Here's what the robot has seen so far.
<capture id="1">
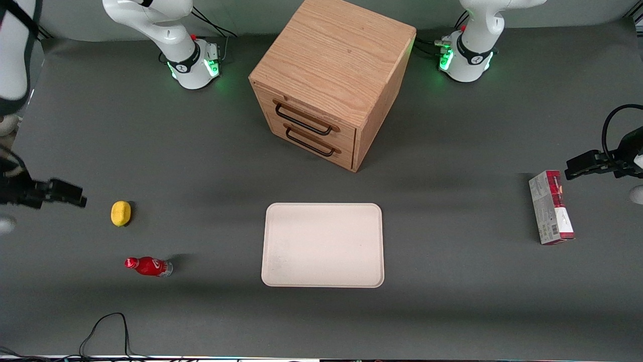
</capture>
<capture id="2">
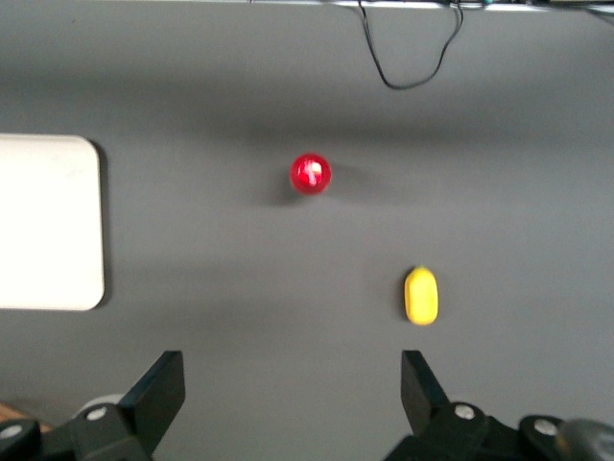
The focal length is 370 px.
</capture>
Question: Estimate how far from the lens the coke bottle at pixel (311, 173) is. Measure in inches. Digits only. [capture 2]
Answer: 16.0

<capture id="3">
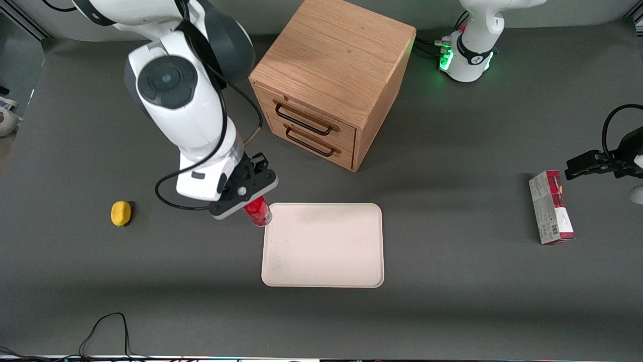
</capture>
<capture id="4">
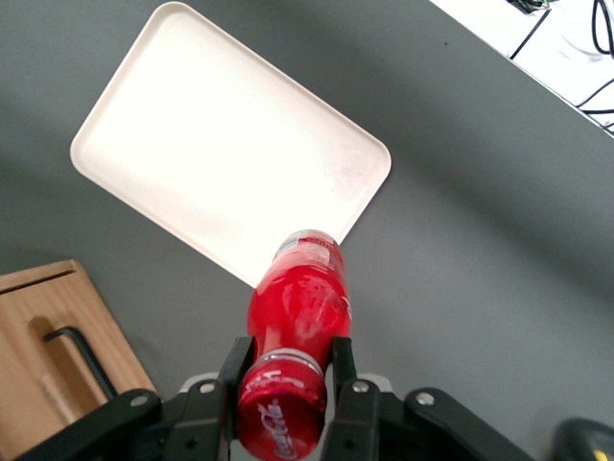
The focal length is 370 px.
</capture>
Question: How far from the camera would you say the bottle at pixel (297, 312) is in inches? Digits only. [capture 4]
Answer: 5.7

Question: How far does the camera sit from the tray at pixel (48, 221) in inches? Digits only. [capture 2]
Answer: 22.2

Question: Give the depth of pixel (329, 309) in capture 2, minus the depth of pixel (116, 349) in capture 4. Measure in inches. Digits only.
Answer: 3.4

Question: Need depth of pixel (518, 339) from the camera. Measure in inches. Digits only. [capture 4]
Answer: 21.5

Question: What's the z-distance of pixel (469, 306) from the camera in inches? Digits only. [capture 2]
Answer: 23.2

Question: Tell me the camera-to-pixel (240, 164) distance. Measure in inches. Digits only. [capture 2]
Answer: 21.9

